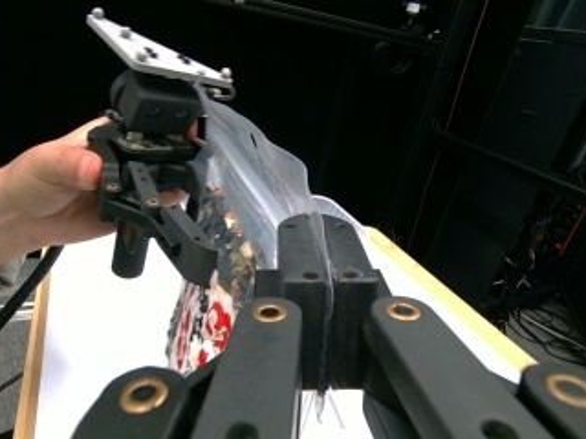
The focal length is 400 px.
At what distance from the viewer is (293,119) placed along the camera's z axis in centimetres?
132.3

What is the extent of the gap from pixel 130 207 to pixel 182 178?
56mm

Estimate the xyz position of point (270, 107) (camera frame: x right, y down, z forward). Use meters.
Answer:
(-0.074, -0.359, 1.266)

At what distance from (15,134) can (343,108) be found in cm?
97.9

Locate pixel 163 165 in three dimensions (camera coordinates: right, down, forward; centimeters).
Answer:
(-8.3, -3.5, 25.4)

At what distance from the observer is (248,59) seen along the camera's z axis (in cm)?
116.5

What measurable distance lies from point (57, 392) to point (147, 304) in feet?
0.436

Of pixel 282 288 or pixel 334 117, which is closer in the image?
pixel 282 288

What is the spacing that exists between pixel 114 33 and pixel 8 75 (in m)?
0.942

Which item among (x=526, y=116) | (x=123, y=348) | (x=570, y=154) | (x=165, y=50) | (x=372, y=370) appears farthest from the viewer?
(x=570, y=154)

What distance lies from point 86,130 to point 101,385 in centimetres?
22.6

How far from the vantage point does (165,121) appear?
0.255 m

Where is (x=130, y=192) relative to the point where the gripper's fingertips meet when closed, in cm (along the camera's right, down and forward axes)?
(-9.6, -2.1, 10.7)

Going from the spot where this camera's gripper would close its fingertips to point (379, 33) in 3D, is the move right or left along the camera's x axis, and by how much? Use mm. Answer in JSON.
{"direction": "right", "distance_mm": 266}

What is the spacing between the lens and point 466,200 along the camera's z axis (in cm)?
171.3

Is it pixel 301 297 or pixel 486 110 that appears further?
pixel 486 110

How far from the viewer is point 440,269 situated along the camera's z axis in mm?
1852

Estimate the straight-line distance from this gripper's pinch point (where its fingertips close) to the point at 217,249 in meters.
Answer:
0.077

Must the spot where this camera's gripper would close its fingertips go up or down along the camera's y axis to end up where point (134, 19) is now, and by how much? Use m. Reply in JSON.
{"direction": "up", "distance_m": 0.518}

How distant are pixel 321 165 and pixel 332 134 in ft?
0.385

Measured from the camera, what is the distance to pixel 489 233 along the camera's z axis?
5.454 ft

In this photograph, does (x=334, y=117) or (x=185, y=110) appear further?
(x=334, y=117)

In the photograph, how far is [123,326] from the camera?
0.411m

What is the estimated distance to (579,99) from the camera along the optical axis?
1371 mm

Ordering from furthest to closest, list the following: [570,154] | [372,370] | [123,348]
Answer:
1. [570,154]
2. [123,348]
3. [372,370]

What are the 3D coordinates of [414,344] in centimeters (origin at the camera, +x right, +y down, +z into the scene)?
(1.9, 1.9, 6.2)

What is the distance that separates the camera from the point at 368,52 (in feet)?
4.321
